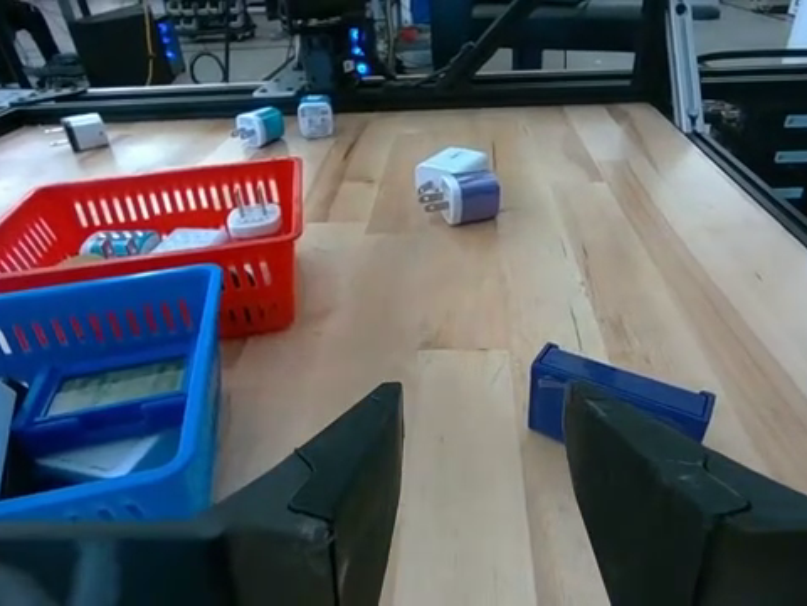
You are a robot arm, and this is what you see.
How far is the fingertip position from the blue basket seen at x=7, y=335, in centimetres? About 21.2 centimetres
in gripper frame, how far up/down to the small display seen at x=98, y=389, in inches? Down by 1.7 inches
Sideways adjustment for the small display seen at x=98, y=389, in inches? Left by 5.5 inches
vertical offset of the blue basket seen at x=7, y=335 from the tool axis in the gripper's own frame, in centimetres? Down by 2.9 centimetres
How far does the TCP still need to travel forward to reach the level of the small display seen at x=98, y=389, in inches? About 3.3 inches
